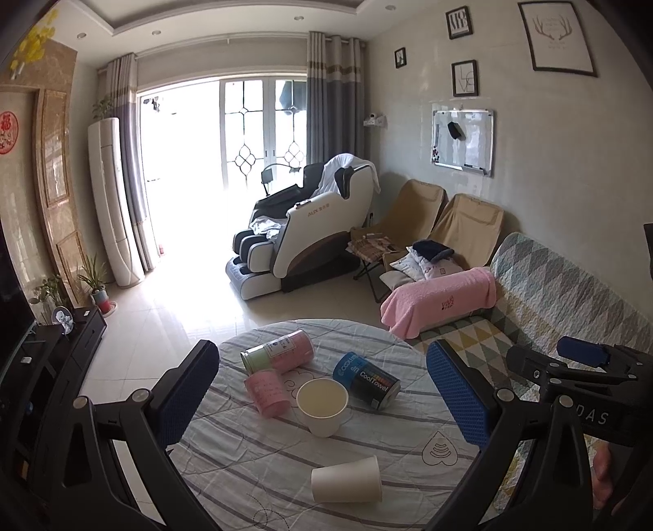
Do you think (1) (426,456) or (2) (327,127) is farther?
(2) (327,127)

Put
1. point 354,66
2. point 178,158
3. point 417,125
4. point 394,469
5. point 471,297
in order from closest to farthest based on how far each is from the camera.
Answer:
point 394,469
point 471,297
point 417,125
point 354,66
point 178,158

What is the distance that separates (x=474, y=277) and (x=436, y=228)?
65.9cm

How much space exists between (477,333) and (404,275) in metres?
0.61

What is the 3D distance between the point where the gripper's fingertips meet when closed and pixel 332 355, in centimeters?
41.0

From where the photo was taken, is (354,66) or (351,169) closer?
(351,169)

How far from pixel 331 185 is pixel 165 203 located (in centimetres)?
211.0

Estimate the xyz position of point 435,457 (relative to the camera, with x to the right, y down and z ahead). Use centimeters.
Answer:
(18.3, 29.9, 28.5)

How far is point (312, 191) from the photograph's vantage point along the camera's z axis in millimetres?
2420

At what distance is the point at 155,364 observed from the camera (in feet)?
4.18

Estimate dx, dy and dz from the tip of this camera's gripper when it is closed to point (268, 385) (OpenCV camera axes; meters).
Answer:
(-0.086, 0.159, 0.249)

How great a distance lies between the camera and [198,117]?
2346mm

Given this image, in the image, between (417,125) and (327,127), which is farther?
(327,127)

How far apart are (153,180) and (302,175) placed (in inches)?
74.77

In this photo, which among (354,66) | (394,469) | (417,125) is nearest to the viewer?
(394,469)

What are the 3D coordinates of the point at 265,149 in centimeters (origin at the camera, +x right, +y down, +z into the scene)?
(-62.5, -135.3, 257.9)

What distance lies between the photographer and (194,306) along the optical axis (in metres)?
1.86

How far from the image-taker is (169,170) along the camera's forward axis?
2504mm

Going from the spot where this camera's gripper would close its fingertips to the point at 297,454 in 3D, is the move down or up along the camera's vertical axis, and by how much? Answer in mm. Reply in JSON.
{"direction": "down", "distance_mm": 254}

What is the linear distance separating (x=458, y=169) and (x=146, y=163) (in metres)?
3.23

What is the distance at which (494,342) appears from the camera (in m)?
0.94

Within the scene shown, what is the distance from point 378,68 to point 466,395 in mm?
3000

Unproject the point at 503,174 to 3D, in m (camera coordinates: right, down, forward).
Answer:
(1.093, -0.564, 1.138)

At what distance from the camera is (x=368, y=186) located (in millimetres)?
2109

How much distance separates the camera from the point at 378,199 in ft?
8.70

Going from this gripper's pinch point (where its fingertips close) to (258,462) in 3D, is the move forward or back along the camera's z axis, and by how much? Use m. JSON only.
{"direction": "forward", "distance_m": 0.164}

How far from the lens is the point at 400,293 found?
103.5 centimetres
